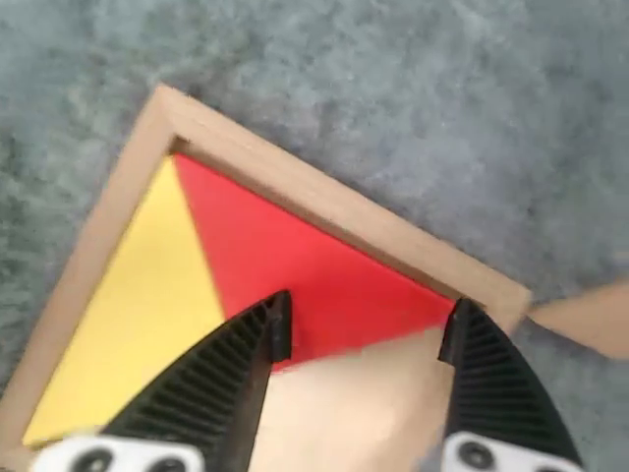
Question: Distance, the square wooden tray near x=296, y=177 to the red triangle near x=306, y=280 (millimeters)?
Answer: 30 millimeters

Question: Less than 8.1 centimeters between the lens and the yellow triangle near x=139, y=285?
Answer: no

